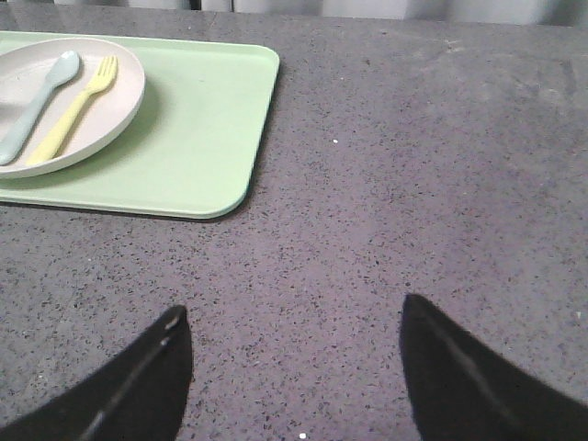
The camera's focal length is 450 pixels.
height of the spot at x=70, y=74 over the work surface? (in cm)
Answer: roughly 1.5 centimeters
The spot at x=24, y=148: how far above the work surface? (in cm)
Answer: roughly 0.0 centimeters
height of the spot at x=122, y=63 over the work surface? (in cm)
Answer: roughly 1.8 centimeters
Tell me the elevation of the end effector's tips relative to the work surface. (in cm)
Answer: roughly 16.7 centimeters
